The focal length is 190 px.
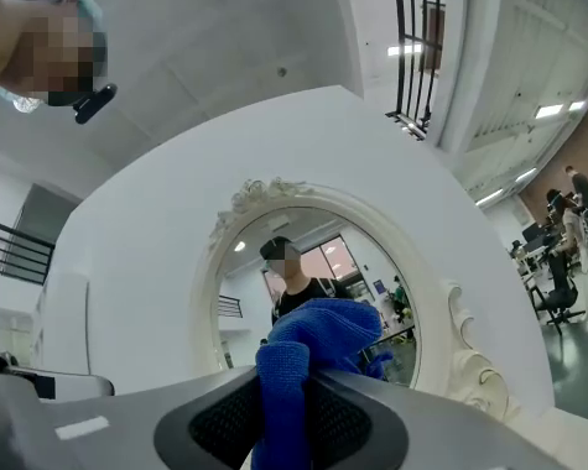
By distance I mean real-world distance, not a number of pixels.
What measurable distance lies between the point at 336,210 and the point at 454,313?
12.63 inches

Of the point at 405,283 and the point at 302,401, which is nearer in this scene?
the point at 302,401

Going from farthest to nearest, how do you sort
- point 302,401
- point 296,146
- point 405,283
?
point 296,146, point 405,283, point 302,401

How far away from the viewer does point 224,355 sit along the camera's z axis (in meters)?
0.356

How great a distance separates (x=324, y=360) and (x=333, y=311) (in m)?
0.028

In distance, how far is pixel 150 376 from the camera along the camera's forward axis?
1.333 ft

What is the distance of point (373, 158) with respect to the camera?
506mm

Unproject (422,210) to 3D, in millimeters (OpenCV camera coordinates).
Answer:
(298, -65, 399)

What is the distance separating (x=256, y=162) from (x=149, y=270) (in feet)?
1.844

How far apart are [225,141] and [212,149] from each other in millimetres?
71

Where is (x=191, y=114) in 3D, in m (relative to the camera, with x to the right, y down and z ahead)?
(-2.094, -2.646, 3.451)

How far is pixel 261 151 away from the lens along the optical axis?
0.655m

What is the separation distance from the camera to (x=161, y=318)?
48.2 cm

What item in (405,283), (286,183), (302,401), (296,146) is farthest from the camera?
(296,146)

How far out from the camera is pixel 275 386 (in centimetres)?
7.4

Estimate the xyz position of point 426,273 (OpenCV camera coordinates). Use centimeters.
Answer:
(25.0, 6.4, 31.0)

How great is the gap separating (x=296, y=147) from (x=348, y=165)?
0.631ft

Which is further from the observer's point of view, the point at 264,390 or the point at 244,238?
the point at 244,238

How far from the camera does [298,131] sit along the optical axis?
65.0 centimetres

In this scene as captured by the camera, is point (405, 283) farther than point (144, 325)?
No

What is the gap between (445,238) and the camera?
1.170 feet

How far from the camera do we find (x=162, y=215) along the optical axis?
2.282 feet

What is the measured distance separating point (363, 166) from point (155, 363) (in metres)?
0.872
